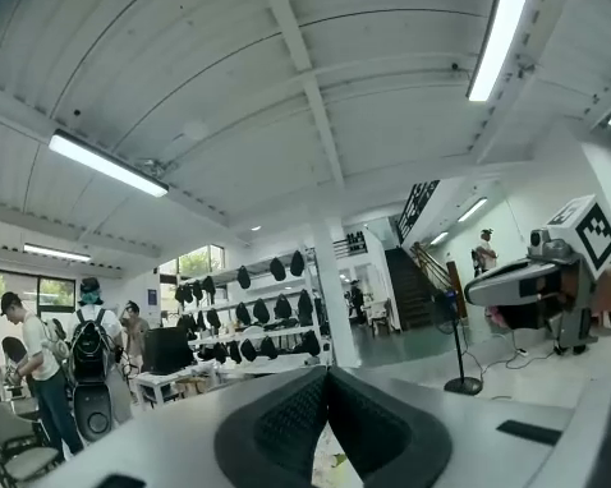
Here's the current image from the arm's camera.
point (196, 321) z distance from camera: 2.2 metres
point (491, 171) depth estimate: 2.2 metres
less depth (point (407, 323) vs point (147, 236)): point (147, 236)
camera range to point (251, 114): 1.5 metres
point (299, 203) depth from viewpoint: 2.7 metres
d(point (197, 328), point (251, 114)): 2.5 metres
